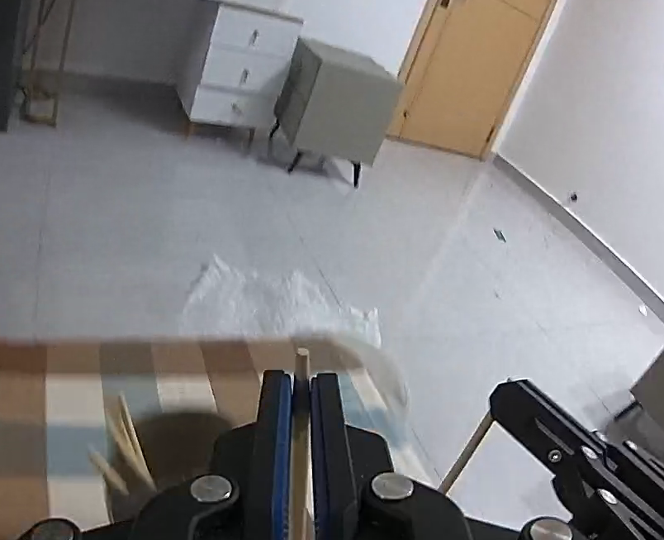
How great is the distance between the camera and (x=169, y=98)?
2176mm

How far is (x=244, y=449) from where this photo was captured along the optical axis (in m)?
0.099

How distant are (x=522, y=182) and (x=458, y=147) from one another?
0.465m

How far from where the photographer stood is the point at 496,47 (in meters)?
2.741

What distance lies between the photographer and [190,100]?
1.820m

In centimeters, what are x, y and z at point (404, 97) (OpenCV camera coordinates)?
(41.1, -95.2, 271.1)

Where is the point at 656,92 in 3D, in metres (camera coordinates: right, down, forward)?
(1.777, -0.947, 2.236)

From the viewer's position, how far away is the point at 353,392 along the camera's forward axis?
0.629 meters

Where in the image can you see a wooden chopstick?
(299,495)

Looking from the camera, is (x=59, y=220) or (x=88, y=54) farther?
(x=88, y=54)

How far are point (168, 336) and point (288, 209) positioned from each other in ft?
2.537

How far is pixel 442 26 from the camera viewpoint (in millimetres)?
2507

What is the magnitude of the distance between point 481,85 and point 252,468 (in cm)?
316.2

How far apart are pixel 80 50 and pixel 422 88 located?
5.941 feet

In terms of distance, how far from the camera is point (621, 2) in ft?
7.640

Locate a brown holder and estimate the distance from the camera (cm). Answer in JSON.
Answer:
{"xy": [167, 446], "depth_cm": 29.3}

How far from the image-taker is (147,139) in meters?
1.779

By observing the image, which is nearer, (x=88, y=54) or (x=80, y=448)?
(x=80, y=448)

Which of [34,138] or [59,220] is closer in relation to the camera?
[59,220]
